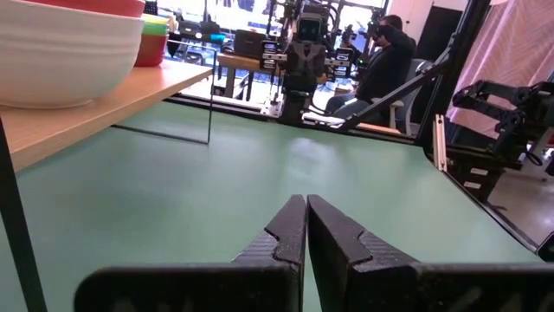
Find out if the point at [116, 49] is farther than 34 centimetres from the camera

Nope.

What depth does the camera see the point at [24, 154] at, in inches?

Approx. 6.2 inches.

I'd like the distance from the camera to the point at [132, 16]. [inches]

Approx. 8.2 inches.

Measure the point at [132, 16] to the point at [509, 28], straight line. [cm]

Approx. 341.7 centimetres.

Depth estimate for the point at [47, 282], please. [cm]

Approx. 24.4 centimetres.

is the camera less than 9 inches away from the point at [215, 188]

Nope.

